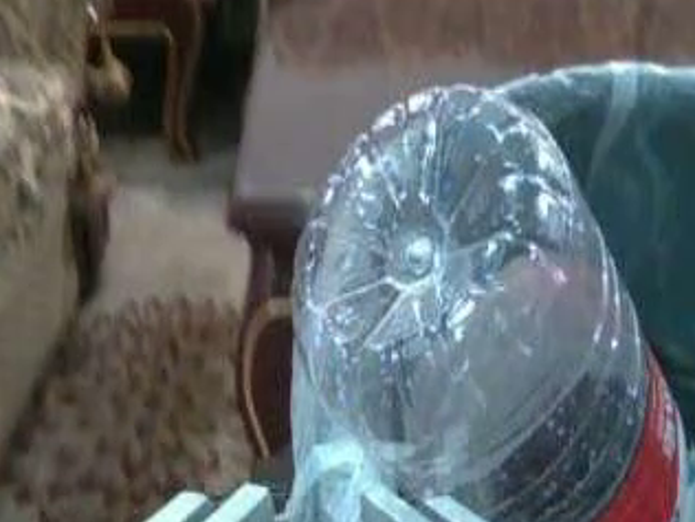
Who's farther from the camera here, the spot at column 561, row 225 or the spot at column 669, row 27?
The spot at column 669, row 27

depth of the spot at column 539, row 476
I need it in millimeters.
Roughly 173 millimeters

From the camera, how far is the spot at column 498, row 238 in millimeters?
Roughly 183 millimeters

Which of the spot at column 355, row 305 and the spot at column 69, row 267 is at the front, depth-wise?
The spot at column 355, row 305

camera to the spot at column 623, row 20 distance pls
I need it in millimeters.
Roughly 1204 millimeters

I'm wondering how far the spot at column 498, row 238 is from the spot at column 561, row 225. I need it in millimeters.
Roughly 15 millimeters

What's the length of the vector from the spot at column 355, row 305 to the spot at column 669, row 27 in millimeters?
Roughly 1141 millimeters

